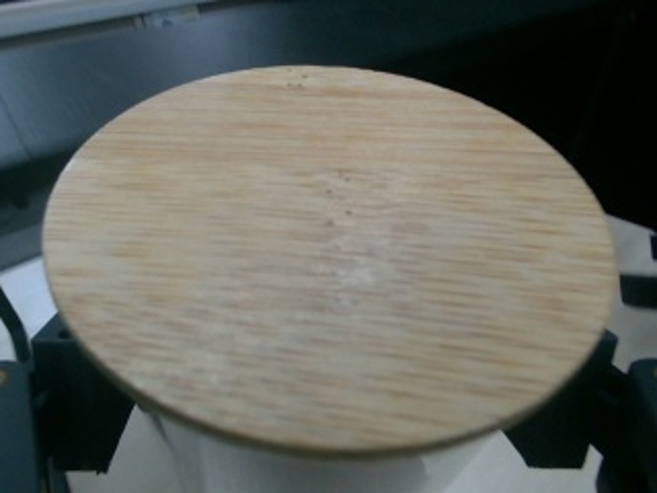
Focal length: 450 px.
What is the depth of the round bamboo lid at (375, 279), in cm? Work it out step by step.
True span ≈ 8.6 cm
Opposite edges: (48, 279), (616, 279)
Apparent span = 616 - 48 = 568 px
Distance from the camera = focal length × true span / apparent span = 450 × 8.6 / 568 = 6.8 cm
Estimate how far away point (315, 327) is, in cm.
6.1
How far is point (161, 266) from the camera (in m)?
0.068
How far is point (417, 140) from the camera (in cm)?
9.0
